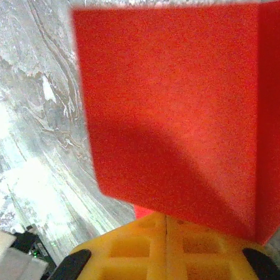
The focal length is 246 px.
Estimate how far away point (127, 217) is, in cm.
12.6
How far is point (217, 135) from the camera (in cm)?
6.4
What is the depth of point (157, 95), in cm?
7.1
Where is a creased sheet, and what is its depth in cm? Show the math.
Pixel: (170, 104)
Opposite edges: (219, 5), (244, 237)
Apparent size = √((244 − 219)² + (237 − 5)²) = 233 px
True size ≈ 6.0 cm
Depth = focal length × true size ÷ apparent size = 246 × 6.0 ÷ 233 = 6.3 cm
